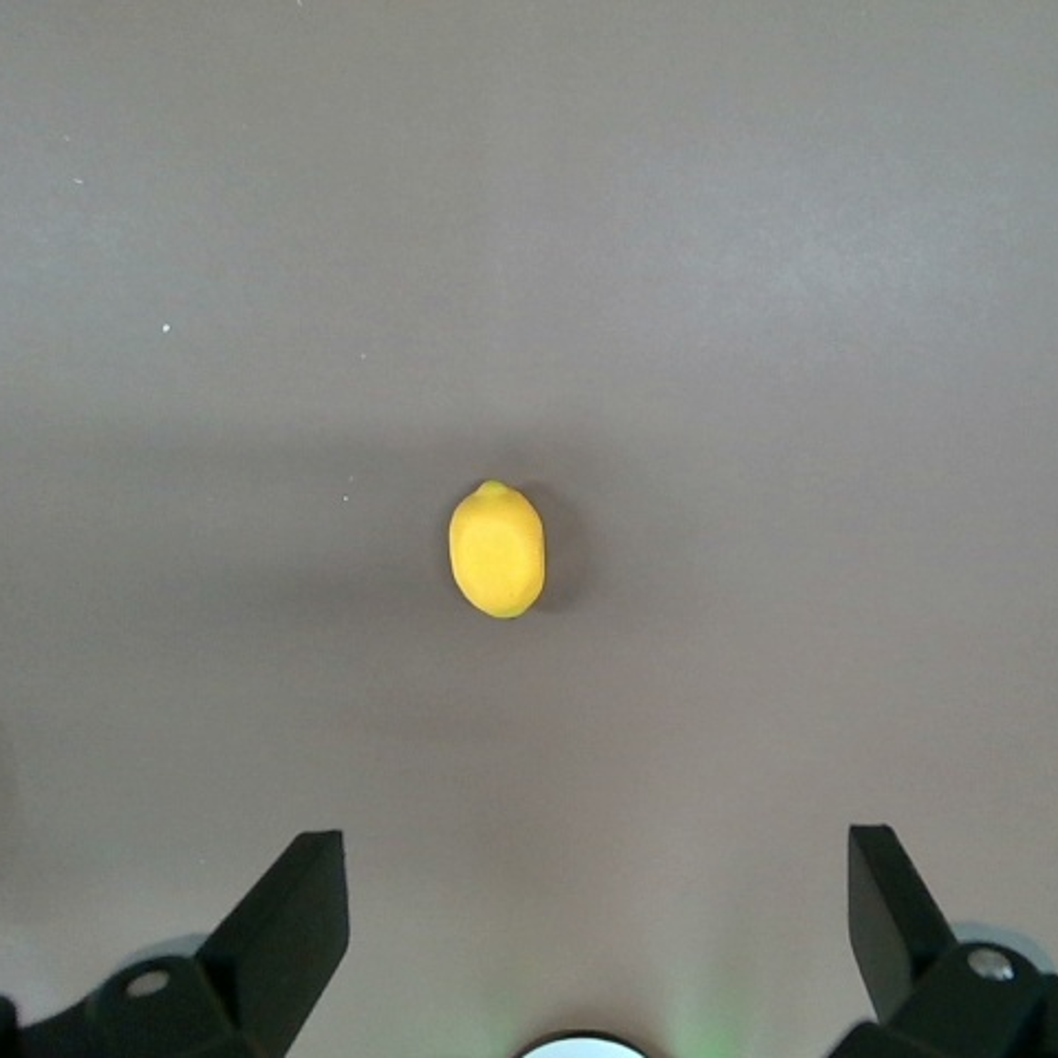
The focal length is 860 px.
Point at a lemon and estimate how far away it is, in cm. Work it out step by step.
Location: (494, 534)
Edges: (497, 481), (497, 616)
Span in pixels = 616 − 481 = 135 px
Physical span ≈ 8.8 cm
Distance = focal length × physical span / span in pixels = 860 × 8.8 / 135 = 56.1 cm
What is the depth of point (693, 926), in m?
0.665
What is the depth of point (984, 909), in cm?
65.9
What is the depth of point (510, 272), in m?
0.555
